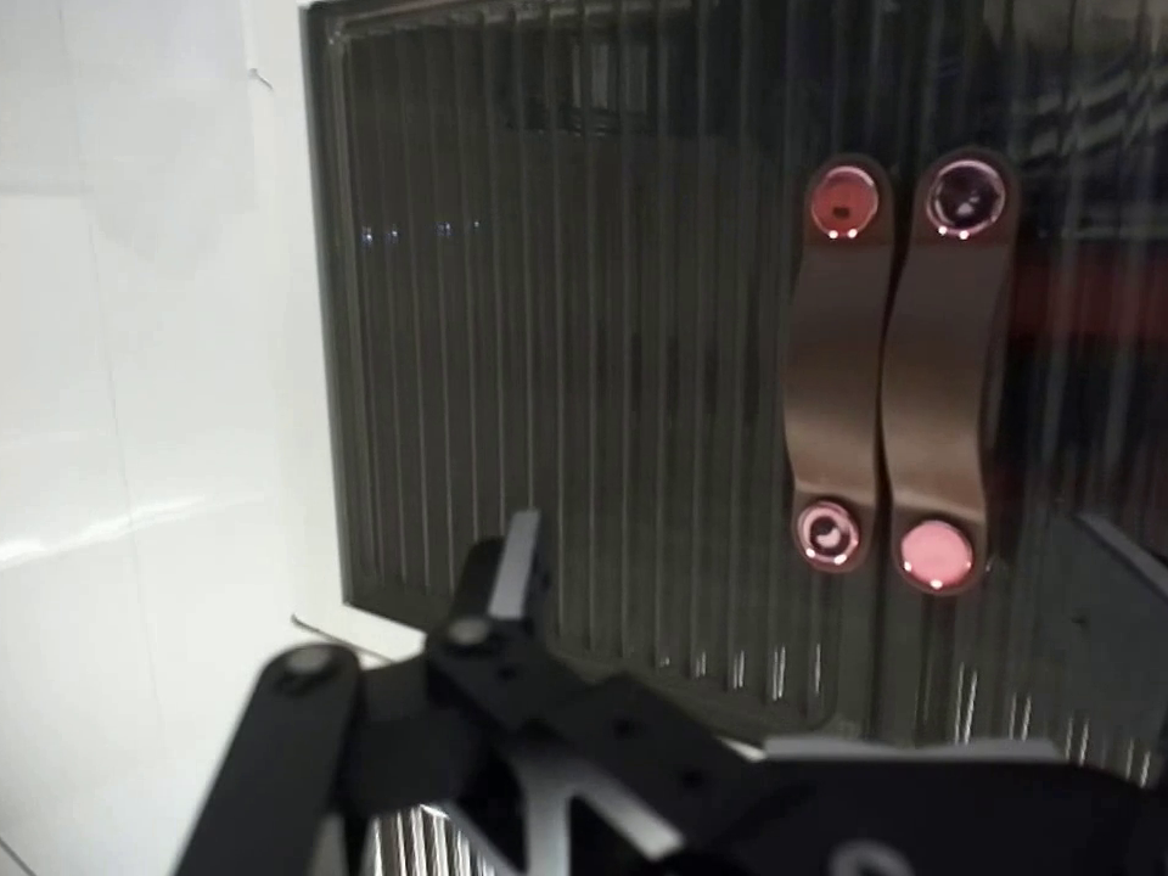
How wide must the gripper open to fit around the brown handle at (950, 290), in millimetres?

21 millimetres

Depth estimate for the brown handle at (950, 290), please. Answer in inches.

7.2 inches

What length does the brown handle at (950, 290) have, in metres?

0.095 metres

